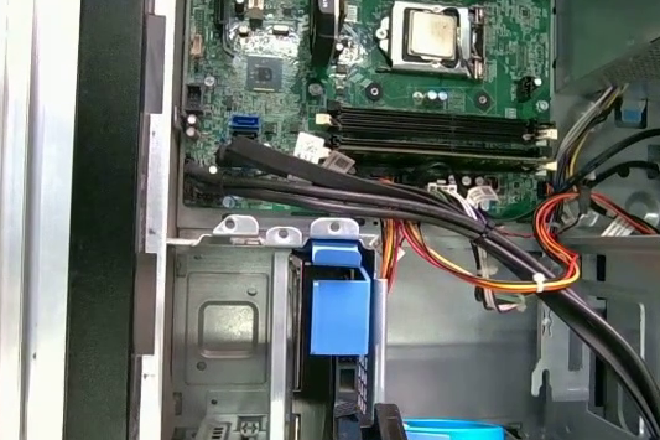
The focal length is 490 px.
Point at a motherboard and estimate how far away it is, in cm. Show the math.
Pixel: (389, 48)
Edges: (185, 71), (551, 71)
Size in the image = 551 - 185 = 366 px
True size: about 24.7 cm
Distance = focal length * true size / size in the image = 490 * 24.7 / 366 = 33.1 cm
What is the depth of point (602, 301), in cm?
28.2
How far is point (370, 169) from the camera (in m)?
0.305
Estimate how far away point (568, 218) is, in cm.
31.6
